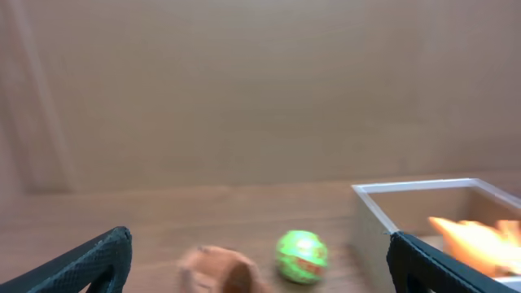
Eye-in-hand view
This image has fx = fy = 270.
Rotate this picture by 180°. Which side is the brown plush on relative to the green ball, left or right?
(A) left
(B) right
B
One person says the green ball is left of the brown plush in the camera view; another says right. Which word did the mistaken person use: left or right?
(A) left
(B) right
A
